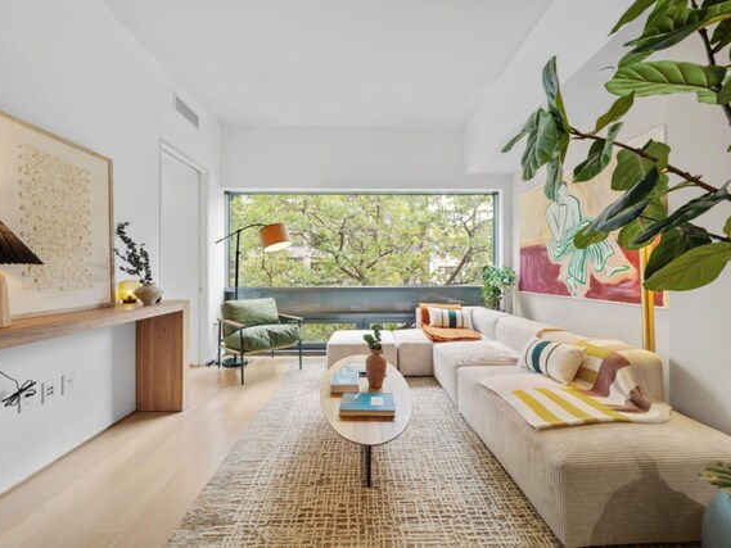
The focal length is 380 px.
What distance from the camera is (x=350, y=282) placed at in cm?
520

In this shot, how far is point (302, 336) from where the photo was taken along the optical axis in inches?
203

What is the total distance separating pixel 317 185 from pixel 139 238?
2357mm

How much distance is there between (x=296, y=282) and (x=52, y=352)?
10.2ft

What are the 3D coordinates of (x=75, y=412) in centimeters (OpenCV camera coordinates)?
(-187, 89, 241)

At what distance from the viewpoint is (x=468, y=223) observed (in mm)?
5291

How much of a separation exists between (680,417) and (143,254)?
3.62 metres

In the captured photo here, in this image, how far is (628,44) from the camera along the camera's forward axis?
0.76 meters

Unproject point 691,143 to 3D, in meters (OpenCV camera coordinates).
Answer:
(1.62, -0.65, 1.90)

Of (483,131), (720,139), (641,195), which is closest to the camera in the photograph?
(641,195)

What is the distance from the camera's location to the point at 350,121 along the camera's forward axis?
471 centimetres

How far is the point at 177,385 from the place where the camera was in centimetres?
309

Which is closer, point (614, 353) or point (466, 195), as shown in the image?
point (614, 353)

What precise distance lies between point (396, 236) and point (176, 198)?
2.77 meters

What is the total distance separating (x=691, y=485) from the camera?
1.53 m

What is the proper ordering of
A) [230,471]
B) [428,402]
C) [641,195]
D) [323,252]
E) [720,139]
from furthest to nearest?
1. [323,252]
2. [428,402]
3. [230,471]
4. [720,139]
5. [641,195]

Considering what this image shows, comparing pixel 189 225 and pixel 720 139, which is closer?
pixel 720 139

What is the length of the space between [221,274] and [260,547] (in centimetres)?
391

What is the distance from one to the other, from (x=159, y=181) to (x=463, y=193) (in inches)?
145

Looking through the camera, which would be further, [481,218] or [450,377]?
[481,218]

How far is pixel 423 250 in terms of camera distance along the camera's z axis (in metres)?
5.23

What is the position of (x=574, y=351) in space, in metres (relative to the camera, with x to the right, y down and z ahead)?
(1.35, 0.50, 2.46)

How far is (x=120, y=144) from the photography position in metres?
2.87
